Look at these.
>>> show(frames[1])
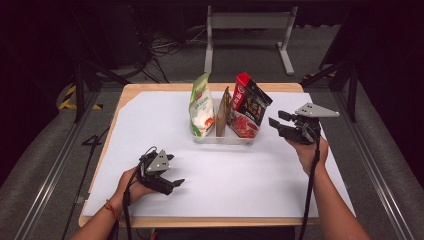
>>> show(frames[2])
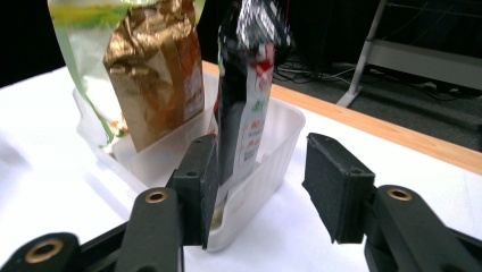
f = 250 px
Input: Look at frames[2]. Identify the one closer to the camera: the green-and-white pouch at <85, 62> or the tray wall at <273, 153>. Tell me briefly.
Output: Looks like the tray wall.
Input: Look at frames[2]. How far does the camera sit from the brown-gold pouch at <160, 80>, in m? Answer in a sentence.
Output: It's about 0.204 meters away.
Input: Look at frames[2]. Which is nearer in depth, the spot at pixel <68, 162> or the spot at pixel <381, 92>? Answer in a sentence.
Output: That's the spot at pixel <68, 162>.
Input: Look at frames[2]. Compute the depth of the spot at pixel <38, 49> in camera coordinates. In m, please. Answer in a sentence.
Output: I'd estimate 1.032 meters.
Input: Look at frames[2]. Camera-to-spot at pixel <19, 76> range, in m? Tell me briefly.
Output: Depth: 1.013 meters.
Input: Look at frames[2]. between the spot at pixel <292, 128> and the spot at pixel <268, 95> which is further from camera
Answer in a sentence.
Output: The spot at pixel <292, 128> is further away.
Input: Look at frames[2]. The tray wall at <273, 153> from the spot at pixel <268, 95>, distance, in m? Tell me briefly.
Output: About 0.074 meters.
